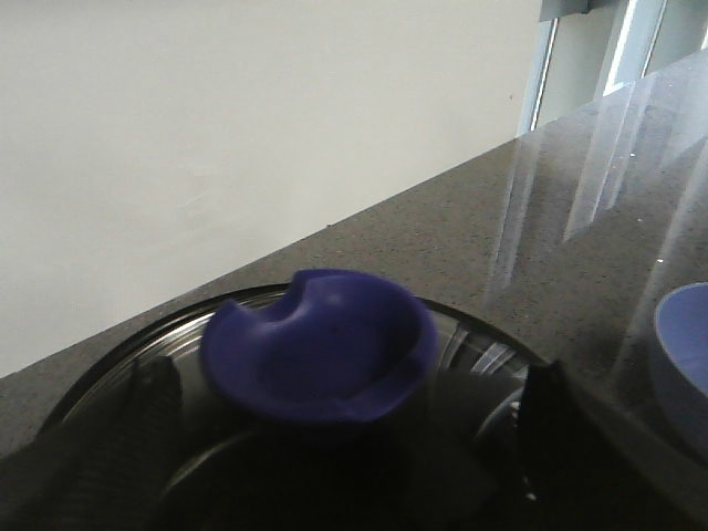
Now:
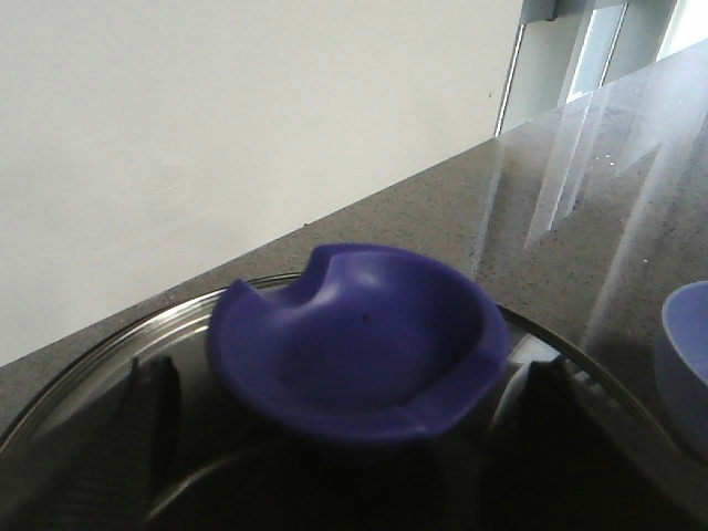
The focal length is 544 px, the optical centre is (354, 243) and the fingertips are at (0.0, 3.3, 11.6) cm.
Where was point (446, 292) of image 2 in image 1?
[396, 310]
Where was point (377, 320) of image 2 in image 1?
[344, 331]
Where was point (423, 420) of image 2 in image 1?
[354, 410]
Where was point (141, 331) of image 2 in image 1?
[166, 328]
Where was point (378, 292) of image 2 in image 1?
[345, 309]
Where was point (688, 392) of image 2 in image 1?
[673, 389]
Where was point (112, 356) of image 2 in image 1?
[141, 348]
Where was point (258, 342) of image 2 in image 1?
[241, 350]
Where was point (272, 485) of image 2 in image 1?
[271, 457]
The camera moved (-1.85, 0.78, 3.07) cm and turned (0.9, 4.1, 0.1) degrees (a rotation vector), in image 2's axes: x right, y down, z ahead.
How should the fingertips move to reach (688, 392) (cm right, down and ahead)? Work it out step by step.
Match in image 1: (673, 389)
Lens distortion: small
Without the rotation = (673, 389) rotated by (-0.9, -4.1, -0.1) degrees = (624, 392)
Parallax in x = 624 - 688 = -64 px
Pixels from centre = 624 - 354 = 270 px
Depth = (focal length × move right - pixels from centre × move ahead) / parallax = (544 × (-1.85) - 270 × 3.07) / (-64) = (-1006.4 - 828.9) / (-64) = -1835.3 / (-64) = 28.7 cm
Right of the camera ≈ 17.4 cm
Down from the camera ≈ 7.8 cm
From the fingertips = (right, down, depth) - fingertips = (17.4, 7.8, 28.7) - (0.0, 3.3, 11.6) = (17.4, 4.5, 17.1) cm
Between the fingers? no
